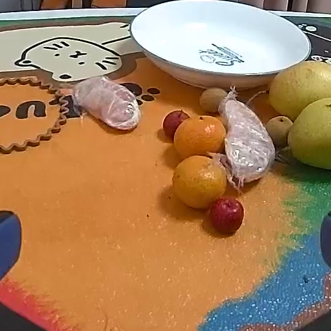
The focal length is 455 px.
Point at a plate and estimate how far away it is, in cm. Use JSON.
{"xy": [219, 51], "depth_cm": 55.8}
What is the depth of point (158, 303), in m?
0.269
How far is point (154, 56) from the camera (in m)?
0.465
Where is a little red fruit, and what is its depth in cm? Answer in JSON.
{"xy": [227, 214], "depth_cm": 31.5}
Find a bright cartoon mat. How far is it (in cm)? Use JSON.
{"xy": [68, 189], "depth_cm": 35.0}
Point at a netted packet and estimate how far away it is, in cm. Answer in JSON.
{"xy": [245, 146], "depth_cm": 36.1}
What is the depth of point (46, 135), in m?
0.402
